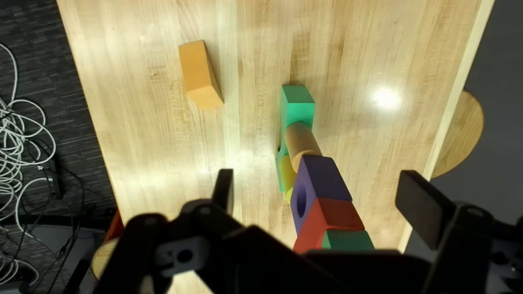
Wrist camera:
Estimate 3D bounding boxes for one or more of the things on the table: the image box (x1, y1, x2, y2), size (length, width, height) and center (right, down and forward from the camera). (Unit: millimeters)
- orange block: [284, 122, 322, 172]; [40, 20, 160]; [44, -28, 425] mm
- orange block: [179, 40, 224, 109]; [94, 43, 58]; [-85, -98, 430] mm

